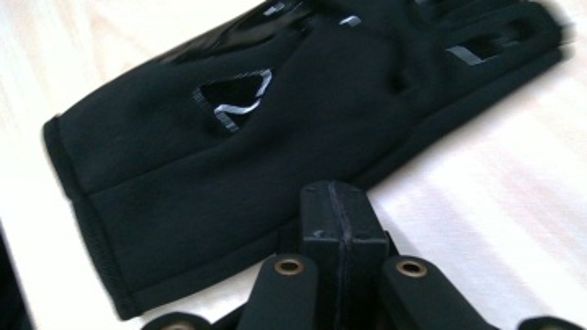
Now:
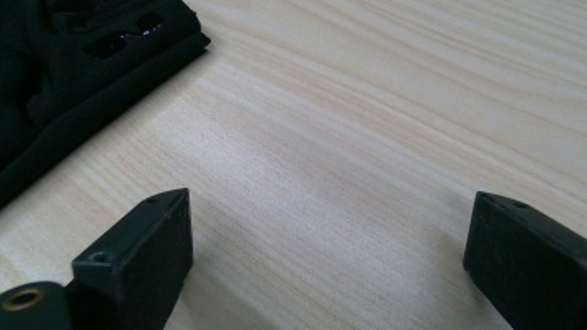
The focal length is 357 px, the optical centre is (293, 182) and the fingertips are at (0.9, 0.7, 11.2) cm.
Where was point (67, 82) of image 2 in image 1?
[440, 78]
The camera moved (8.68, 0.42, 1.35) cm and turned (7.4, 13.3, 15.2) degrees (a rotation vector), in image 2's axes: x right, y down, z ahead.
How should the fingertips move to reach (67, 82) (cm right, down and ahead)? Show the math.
Same point in image 1: (440, 78)
Lens distortion: small
Corrected for the turn = (440, 78) rotated by (-7.4, -13.3, -15.2) degrees = (325, 109)
Shift in x = 325 − 67 = 258 px
Pixels from centre = 325 − 293 = 32 px
Depth = (focal length × move right − pixels from centre × move ahead) ÷ shift = (357 × 8.68 − 32 × 1.35) ÷ 258 = (3098.76 − 43.2) ÷ 258 = 3055.56 ÷ 258 = 11.8 cm
Right of the camera = (x − centre x) × depth ÷ focal length = (67 − 293) × 11.8 ÷ 357 = -7.5 cm
Down from the camera = (y − centre y) × depth ÷ focal length = (82 − 182) × 11.8 ÷ 357 = -3.3 cm
From the fingertips = (right, down, depth) − fingertips = (-7.5, -3.3, 11.8) − (0.9, 0.7, 11.2) = (-8.4, -4.0, 0.6) cm
If I closed now, would that point be between the fingertips? no
